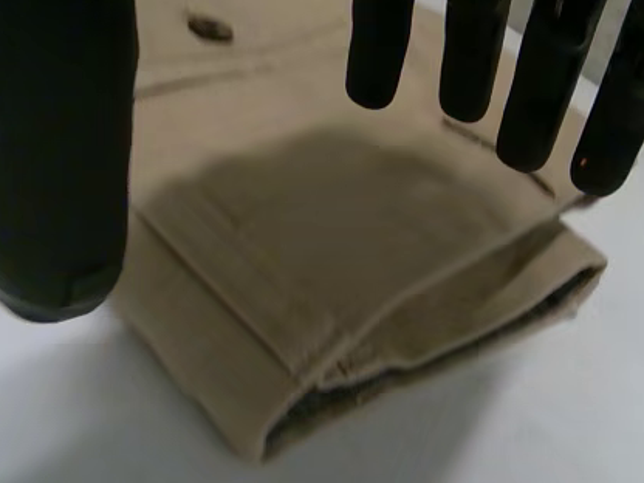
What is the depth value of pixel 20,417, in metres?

The depth is 0.128m.

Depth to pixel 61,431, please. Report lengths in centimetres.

It's 12.9cm away.

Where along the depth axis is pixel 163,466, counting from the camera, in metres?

It's roughly 0.131m from the lens.

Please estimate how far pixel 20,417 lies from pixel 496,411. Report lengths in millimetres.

Approximately 128mm.

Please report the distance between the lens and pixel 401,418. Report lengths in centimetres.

Estimated at 16.6cm.

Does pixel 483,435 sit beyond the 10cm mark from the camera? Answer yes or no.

yes

